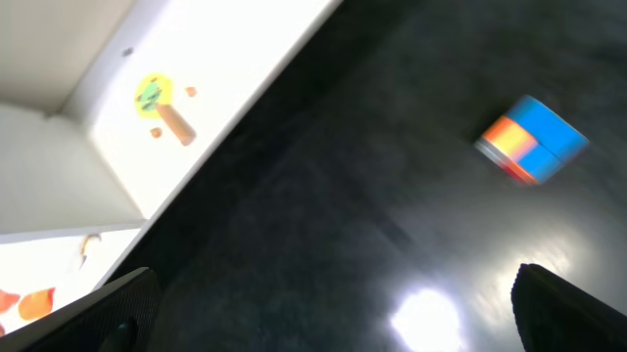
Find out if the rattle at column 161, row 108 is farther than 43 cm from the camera No.
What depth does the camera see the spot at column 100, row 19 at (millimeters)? Roughly 364 mm.
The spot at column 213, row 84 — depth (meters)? Roughly 0.327 m.
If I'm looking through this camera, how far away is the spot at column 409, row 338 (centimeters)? Roughly 33.2 cm.
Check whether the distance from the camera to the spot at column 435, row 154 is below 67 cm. Yes.
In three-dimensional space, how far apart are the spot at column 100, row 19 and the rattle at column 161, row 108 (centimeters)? Roughly 13.4 cm.
